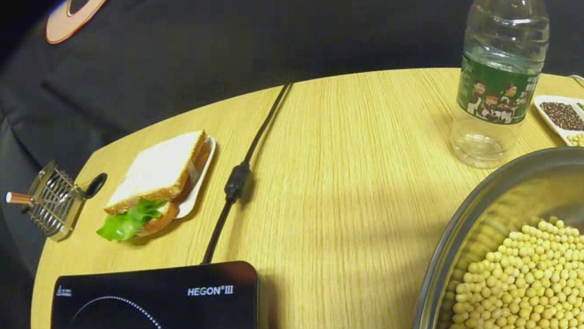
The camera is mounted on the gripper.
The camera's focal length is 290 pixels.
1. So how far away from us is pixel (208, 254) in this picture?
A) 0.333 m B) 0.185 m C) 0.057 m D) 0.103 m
B)
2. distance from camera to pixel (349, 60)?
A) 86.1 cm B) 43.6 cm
B)
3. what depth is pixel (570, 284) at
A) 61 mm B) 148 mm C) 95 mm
C)
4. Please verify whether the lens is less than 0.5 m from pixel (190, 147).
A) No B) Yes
B)
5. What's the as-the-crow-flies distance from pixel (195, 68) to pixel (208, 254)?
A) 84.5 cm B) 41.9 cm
B)
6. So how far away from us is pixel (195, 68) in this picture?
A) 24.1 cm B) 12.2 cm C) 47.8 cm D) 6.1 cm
C)
